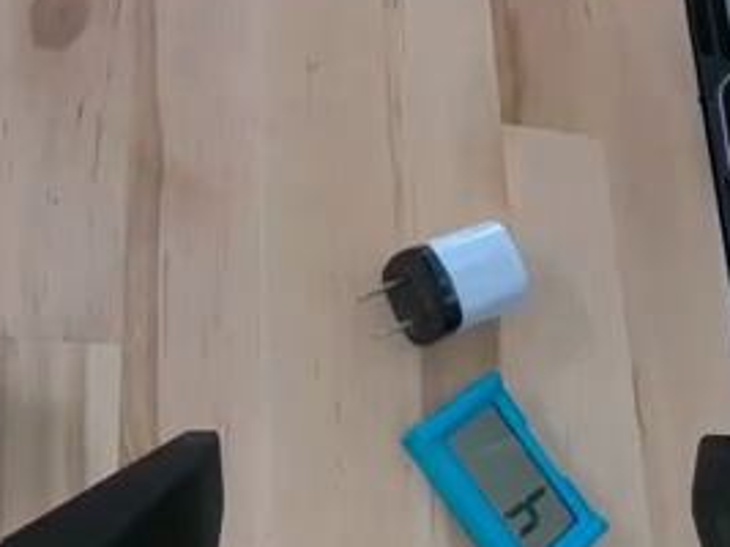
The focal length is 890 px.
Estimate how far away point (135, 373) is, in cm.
25.8
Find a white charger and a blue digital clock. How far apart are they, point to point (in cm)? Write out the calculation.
White charger: at (457, 274), depth: about 26.8 cm
Blue digital clock: at (529, 521), depth: about 27.6 cm
Gap in the image plane: about 7.9 cm
Depth gap = 27.6 - 26.8 = 0.8 cm
Straight-line distance = sqrt(gap in the image plane^2 + depth gap^2) = sqrt(7.9^2 + 0.8^2) = 7.9 cm
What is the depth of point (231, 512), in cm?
25.7
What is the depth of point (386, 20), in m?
0.321
